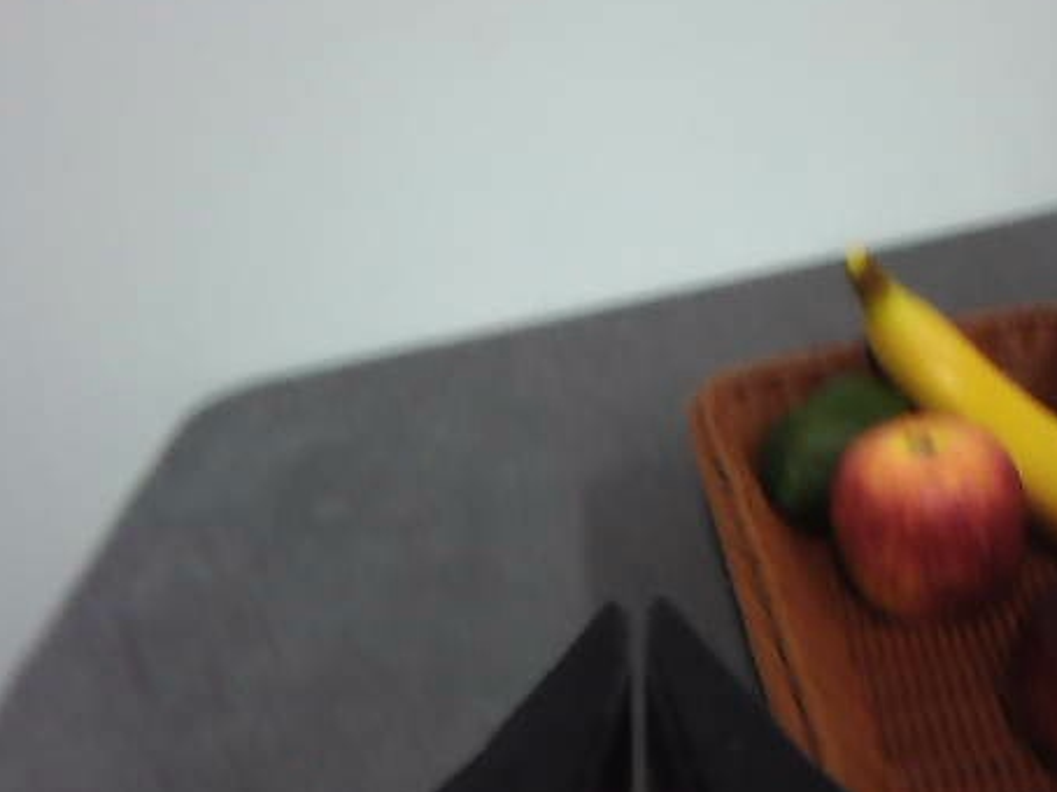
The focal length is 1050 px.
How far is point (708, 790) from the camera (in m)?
0.082
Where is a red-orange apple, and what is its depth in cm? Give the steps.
Location: (930, 495)
Edge pixels: (927, 413), (927, 616)
Size in the image = 616 - 413 = 203 px
Physical size ≈ 7.4 cm
Distance = focal length · physical size / size in the image = 1050 · 7.4 / 203 = 38.3 cm
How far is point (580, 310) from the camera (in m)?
0.767
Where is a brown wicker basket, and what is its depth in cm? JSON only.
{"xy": [888, 702], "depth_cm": 36.3}
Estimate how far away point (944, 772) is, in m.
0.333
